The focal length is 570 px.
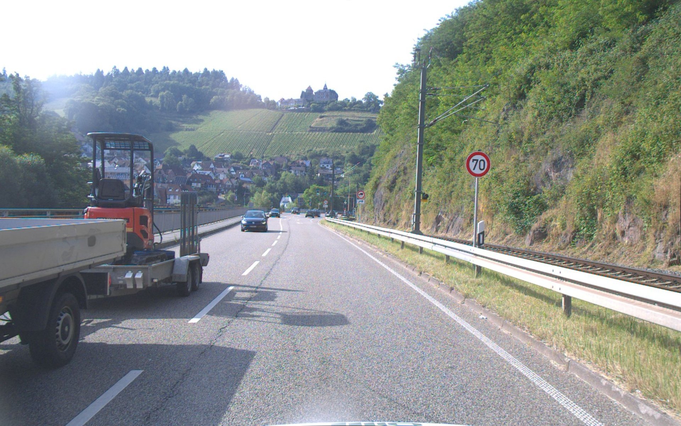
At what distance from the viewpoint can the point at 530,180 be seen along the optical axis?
3327cm

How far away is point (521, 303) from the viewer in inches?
313

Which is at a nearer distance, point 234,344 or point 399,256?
point 234,344

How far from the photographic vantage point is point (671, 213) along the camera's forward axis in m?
19.0

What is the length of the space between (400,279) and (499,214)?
23608 mm

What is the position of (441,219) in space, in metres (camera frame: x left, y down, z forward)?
(-8.27, 0.81, 49.63)

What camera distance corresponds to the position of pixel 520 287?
10273 mm

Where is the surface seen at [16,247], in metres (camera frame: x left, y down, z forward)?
(2.61, 0.28, 4.54)

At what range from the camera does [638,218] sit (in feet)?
71.4

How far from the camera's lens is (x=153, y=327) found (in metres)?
7.54

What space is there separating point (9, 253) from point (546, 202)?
29718mm

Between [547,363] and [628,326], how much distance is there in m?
1.08

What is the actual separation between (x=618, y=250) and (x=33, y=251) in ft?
72.5

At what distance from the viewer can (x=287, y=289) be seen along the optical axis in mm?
11247

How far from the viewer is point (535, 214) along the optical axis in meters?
31.8

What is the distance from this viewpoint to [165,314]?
844cm

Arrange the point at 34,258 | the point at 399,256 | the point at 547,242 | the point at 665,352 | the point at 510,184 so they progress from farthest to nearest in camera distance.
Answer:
the point at 510,184
the point at 547,242
the point at 399,256
the point at 665,352
the point at 34,258

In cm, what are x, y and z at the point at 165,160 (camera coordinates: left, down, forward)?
(360, -93, 1142)

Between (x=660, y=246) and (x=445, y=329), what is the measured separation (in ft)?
50.7

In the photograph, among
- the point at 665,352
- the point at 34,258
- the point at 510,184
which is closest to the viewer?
the point at 34,258

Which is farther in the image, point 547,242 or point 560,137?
point 560,137

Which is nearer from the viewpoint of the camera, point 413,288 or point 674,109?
point 413,288

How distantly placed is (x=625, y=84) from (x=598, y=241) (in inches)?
336
